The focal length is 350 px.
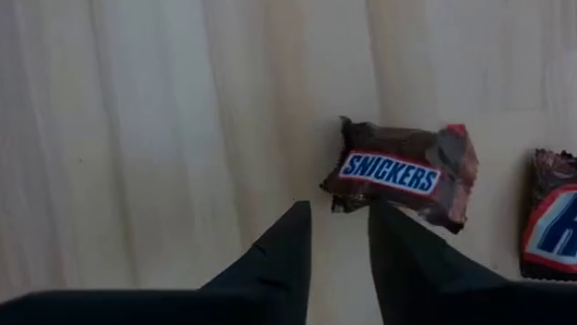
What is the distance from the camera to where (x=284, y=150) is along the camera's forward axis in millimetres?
125

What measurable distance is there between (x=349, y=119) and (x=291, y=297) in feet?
0.24

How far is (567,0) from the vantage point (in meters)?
0.13

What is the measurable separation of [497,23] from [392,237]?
0.10 meters

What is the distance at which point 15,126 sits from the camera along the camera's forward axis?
11.5 centimetres

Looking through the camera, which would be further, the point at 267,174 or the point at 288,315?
the point at 267,174

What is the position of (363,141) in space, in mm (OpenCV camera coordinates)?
(25, -7, 115)

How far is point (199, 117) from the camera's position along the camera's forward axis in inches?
4.75

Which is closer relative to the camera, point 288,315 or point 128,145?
point 288,315

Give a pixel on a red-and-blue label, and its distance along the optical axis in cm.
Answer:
(575, 221), 12.0 cm

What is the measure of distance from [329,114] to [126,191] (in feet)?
0.24

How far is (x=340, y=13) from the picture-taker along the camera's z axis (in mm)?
122

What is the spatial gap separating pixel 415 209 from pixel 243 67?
7.3cm

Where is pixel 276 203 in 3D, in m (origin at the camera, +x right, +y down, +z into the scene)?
(-0.004, 0.015, 0.126)

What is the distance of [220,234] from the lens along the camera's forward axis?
0.411 feet

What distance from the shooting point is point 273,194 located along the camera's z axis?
126mm

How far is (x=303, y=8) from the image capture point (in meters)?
0.12

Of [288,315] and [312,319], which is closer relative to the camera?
[288,315]
